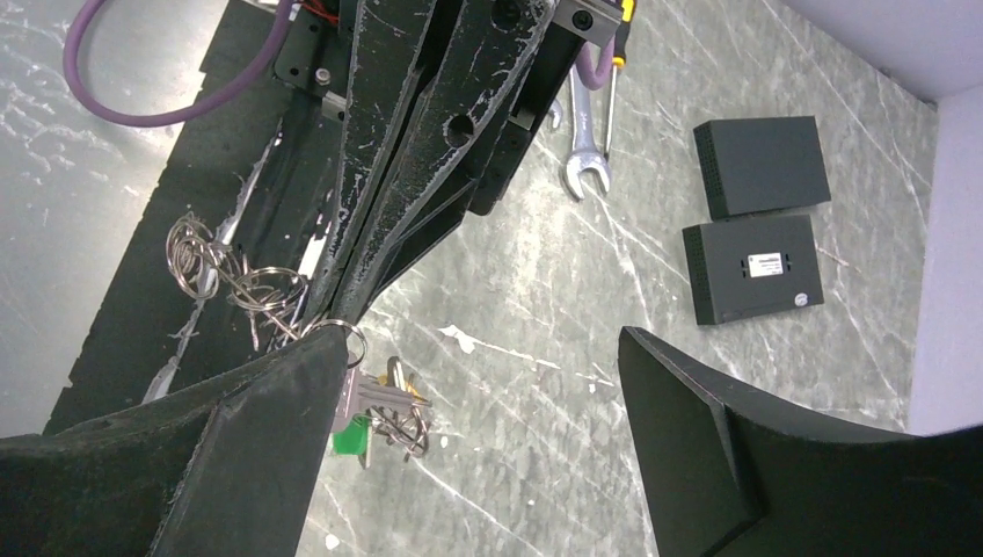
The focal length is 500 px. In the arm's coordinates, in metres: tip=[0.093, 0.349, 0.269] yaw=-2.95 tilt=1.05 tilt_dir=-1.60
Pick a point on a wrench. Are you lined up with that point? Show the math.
Wrench: pixel (584, 159)
Spot straight below the gripper: (376, 342)
Offset right in the picture ≈ 0.183 m
Offset up in the picture ≈ 0.168 m
Picture right, in the arm's axes = (cos(yaw), sin(yaw)) = (cos(-2.95), sin(-2.95)) = (-0.982, -0.190)
Picture up, in the arm's axes = (-sin(yaw), cos(yaw)) = (0.190, -0.982)
Move = offset right × picture right + offset up × picture up = 0.183 × (-0.982, -0.190) + 0.168 × (0.190, -0.982) = (-0.148, -0.200) m
Goal = tip + move = (0.093, 0.349) + (-0.148, -0.200) = (-0.055, 0.149) m
Length of the move = √((-0.148)² + (-0.200)²) = 0.249 m
Lined up (within 0.02 m)? 0.249 ≥ 0.02, so no
